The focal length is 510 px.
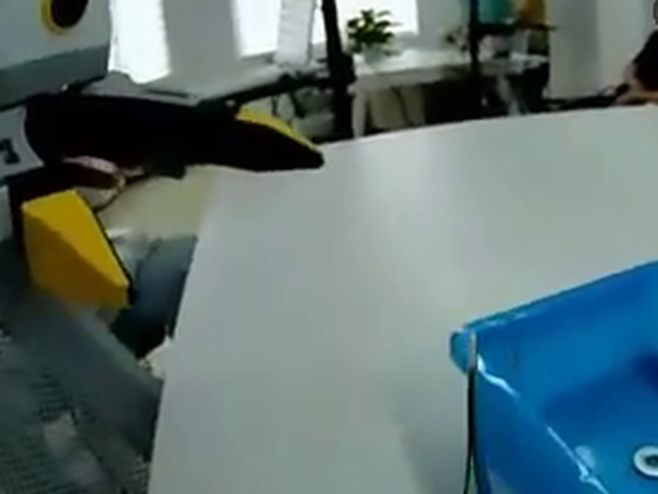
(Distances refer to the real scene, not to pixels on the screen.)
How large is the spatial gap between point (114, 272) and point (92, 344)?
142 mm

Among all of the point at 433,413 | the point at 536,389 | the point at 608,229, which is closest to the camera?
the point at 536,389

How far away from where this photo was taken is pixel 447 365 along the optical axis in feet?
0.807

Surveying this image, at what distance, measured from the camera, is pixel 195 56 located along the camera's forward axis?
384.3cm

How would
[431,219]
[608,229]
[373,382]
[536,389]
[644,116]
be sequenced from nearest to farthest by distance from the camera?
[536,389]
[373,382]
[608,229]
[431,219]
[644,116]

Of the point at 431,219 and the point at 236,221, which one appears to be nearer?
the point at 431,219

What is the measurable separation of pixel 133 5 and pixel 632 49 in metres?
3.902

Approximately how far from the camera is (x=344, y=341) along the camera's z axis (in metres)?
0.284

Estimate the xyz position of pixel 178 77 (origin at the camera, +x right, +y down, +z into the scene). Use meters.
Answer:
(-1.290, -1.356, 3.893)

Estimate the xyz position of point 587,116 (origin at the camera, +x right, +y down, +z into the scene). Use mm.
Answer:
(414, -224, 739)

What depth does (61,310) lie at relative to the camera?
24.4cm

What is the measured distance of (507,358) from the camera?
0.185m

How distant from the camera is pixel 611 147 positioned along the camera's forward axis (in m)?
0.553

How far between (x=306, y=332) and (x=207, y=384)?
2.67 inches

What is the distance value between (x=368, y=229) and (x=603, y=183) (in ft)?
0.780

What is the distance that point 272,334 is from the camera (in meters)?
0.305

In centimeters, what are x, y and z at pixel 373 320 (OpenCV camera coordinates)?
(2.6, 4.3, 29.8)

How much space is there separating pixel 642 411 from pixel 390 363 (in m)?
0.128

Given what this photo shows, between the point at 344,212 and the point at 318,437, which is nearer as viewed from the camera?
the point at 318,437

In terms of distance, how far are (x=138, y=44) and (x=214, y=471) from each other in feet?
13.983

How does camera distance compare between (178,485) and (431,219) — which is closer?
(178,485)

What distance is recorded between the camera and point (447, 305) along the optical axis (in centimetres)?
29.7

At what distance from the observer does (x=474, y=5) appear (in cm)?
162.5
